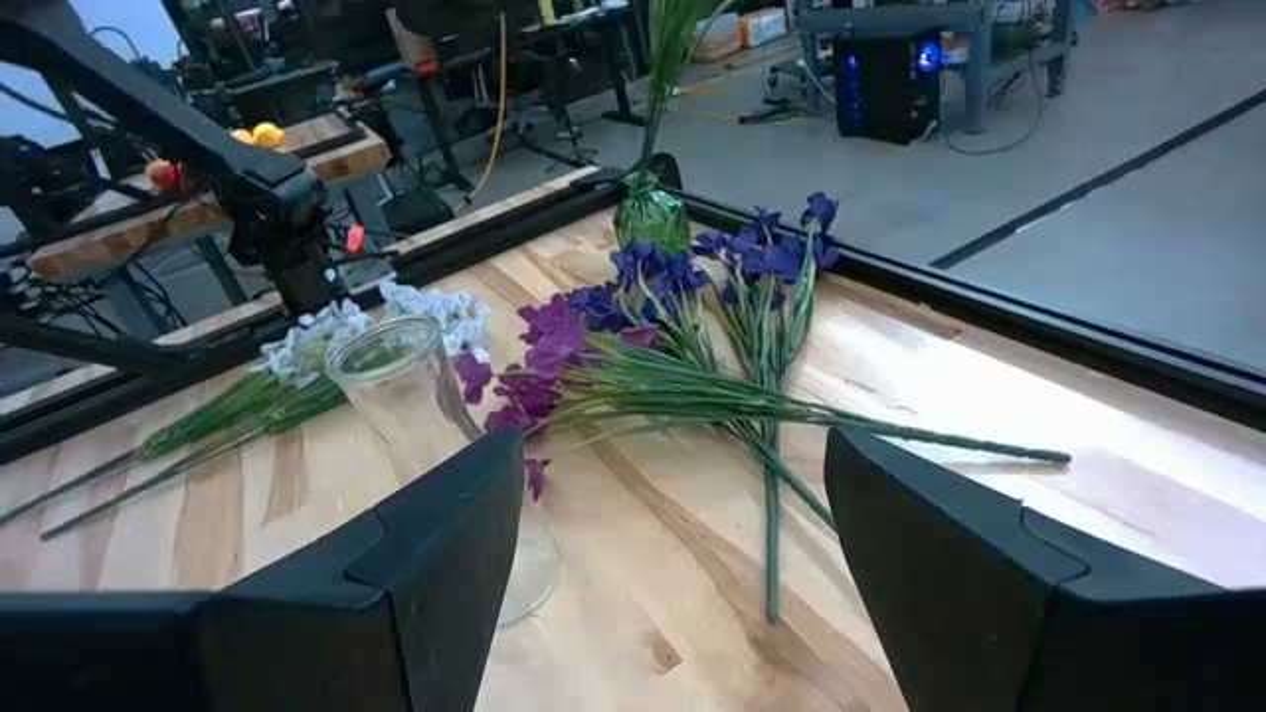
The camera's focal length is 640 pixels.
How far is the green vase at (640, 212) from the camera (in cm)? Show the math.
True span ≈ 6.1 cm
Edges: (616, 212), (685, 212)
Span in the image = 685 − 616 = 69 px
Distance from the camera = focal length × true span ÷ span in the image = 640 × 6.1 ÷ 69 = 56.6 cm
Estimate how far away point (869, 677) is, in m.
0.239
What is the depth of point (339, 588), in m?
0.056
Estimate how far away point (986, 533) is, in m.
0.069
